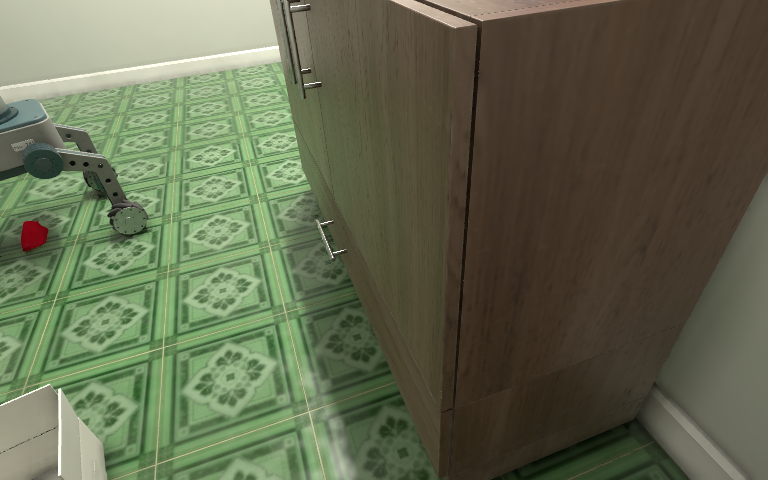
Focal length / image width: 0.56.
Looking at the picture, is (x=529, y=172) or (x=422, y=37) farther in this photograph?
(x=529, y=172)

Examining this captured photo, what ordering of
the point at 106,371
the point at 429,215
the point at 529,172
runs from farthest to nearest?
1. the point at 106,371
2. the point at 429,215
3. the point at 529,172

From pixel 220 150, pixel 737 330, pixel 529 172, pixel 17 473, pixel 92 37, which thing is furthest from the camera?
pixel 92 37

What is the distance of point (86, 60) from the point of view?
8.612 ft

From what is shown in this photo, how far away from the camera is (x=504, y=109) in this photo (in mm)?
346

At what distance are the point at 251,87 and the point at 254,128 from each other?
629mm

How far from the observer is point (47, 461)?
32.54 inches

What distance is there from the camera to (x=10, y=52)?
97.87 inches

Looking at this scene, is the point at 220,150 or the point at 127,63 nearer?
the point at 220,150

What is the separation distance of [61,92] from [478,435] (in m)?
3.134

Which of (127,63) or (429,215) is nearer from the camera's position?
(429,215)

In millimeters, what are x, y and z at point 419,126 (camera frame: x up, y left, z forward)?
(104, -33, 403)

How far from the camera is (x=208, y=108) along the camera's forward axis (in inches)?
92.64

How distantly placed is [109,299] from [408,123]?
3.759ft

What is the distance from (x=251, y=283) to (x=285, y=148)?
2.802 ft

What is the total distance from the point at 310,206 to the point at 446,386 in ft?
3.521

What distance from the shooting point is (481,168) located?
1.222 ft

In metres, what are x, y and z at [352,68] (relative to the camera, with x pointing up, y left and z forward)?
(0.225, 0.041, 0.576)

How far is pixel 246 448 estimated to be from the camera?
85.6cm

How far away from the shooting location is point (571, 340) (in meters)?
0.594

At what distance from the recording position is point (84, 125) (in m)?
2.264

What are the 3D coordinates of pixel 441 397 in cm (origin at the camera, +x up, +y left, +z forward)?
(-20.4, -7.4, 56.8)

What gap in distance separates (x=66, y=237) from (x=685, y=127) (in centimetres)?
171.2
